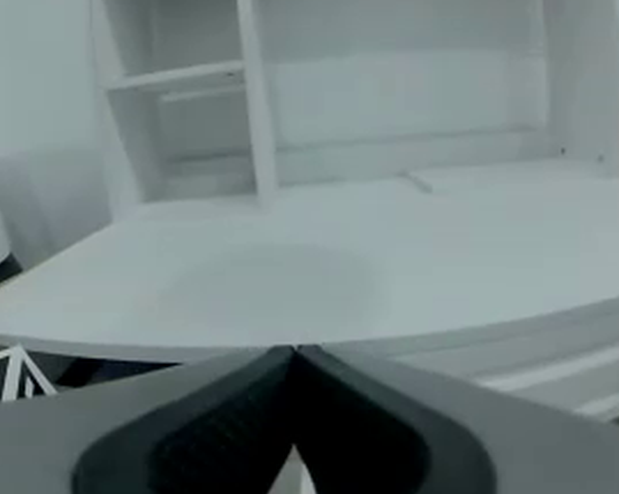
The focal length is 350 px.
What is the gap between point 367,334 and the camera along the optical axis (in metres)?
0.24

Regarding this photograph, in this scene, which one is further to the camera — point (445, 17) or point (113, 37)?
point (445, 17)

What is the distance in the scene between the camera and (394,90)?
2.326 ft

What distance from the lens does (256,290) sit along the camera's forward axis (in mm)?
310

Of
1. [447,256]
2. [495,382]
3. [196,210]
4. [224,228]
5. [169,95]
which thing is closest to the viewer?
[495,382]

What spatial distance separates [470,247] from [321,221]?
20.6 cm

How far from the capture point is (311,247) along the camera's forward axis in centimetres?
39.9

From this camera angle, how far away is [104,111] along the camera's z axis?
1.644 ft

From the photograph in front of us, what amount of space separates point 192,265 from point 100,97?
366mm

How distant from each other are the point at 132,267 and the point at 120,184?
0.27m

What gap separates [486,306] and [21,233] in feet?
3.79

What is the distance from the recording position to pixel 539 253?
1.043 ft

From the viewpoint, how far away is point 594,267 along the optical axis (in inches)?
10.78

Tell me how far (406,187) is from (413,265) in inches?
13.46

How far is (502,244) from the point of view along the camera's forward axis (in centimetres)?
35.0

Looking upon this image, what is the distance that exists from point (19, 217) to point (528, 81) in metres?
1.42

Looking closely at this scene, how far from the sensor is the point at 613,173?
1.814 ft

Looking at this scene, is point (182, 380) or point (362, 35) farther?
point (362, 35)

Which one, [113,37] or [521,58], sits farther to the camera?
[521,58]

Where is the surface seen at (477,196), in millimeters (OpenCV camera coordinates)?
(269, -75, 525)

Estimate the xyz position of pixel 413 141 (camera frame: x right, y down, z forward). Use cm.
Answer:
(23.8, -23.5, 74.8)

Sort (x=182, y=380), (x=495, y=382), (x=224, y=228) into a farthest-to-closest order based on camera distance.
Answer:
(x=224, y=228), (x=495, y=382), (x=182, y=380)

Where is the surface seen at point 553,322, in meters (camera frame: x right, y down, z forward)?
(0.179, 0.061, 0.232)
